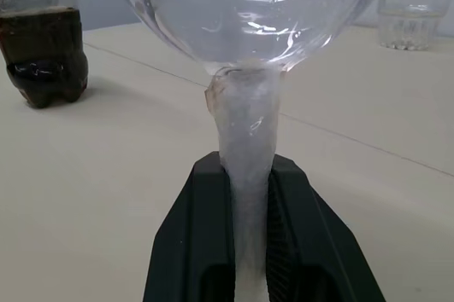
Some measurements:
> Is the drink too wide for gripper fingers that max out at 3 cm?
Yes
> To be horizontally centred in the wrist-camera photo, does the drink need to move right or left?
Right
